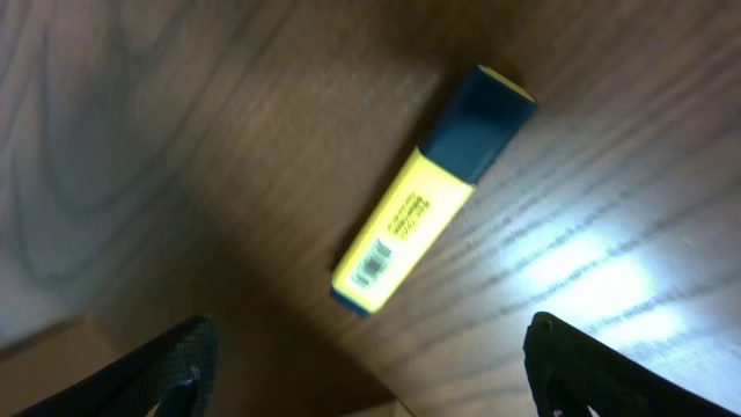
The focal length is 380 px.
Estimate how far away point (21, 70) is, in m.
0.190
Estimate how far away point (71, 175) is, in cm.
21.1
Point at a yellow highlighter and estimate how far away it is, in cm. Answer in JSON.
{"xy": [492, 105], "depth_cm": 11.6}
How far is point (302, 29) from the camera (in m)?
0.140
